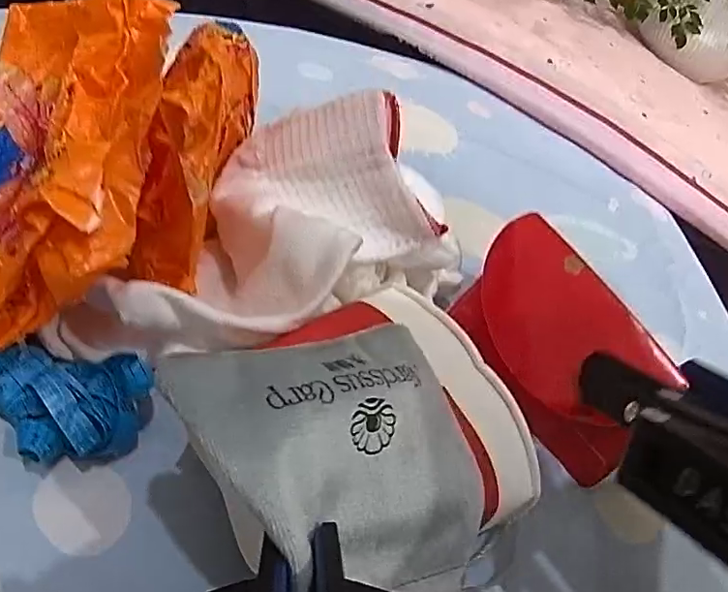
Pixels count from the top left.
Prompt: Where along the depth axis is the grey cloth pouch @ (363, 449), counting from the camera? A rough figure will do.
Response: around 127 mm

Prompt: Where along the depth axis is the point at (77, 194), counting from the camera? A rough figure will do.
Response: around 136 mm

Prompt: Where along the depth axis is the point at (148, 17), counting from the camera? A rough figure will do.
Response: around 183 mm

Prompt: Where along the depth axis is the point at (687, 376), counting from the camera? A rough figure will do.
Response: around 205 mm

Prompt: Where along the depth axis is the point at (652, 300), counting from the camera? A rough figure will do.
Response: around 315 mm

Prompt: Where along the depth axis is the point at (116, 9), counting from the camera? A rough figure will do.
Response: around 175 mm

